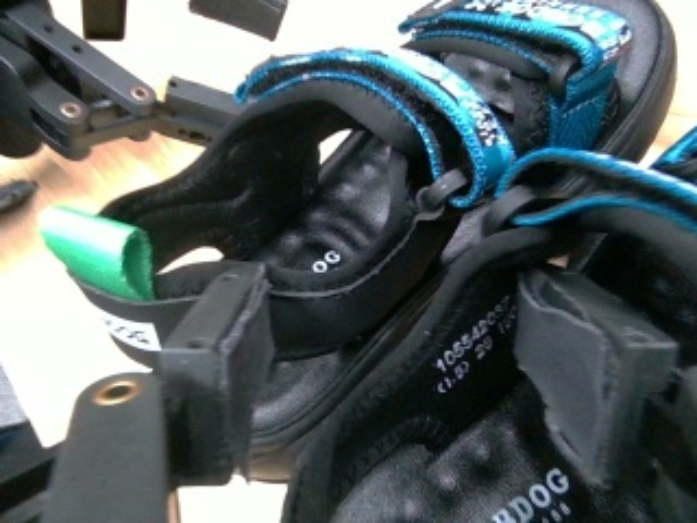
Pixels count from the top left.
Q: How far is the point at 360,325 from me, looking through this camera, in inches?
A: about 5.0 inches
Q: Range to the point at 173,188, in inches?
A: about 5.3 inches
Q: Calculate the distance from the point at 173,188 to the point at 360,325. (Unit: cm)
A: about 6.5 centimetres
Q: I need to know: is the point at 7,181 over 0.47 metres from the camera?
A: no
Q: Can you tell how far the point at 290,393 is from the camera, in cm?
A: about 13.3 centimetres
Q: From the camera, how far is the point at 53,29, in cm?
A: about 15.3 centimetres
